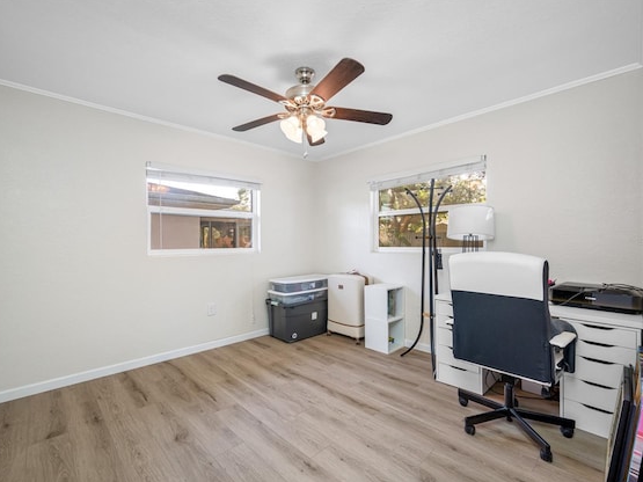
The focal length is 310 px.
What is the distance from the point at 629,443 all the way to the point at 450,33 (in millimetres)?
2190

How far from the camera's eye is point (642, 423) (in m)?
1.18

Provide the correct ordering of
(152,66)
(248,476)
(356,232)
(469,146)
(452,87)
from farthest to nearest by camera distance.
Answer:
1. (356,232)
2. (469,146)
3. (452,87)
4. (152,66)
5. (248,476)

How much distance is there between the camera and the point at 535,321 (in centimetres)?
171

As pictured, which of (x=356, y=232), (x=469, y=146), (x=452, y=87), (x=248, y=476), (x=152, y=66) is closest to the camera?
(x=248, y=476)

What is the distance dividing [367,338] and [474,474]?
1892 mm

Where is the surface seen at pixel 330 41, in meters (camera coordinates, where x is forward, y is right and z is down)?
(1.89, 0.05, -1.22)

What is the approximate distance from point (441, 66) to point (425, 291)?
214 centimetres

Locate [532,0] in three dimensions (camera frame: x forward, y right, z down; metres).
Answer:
(1.63, 1.07, -1.23)

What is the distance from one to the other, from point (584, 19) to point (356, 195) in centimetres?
257

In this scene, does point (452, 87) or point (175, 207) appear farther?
point (175, 207)

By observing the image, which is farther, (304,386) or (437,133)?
(437,133)

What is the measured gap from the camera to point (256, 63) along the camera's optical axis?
2.09 meters

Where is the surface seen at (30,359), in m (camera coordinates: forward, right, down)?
(2.37, -2.31, 0.94)

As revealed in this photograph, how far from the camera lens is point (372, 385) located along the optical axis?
260 centimetres

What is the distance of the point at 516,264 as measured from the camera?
171cm

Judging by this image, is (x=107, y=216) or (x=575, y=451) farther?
(x=107, y=216)

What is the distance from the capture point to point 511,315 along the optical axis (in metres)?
1.78

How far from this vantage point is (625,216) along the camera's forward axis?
230 cm

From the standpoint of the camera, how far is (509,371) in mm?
1830

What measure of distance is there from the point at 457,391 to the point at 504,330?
100 cm

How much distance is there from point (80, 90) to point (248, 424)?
2858 millimetres

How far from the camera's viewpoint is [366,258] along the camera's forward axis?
13.0ft
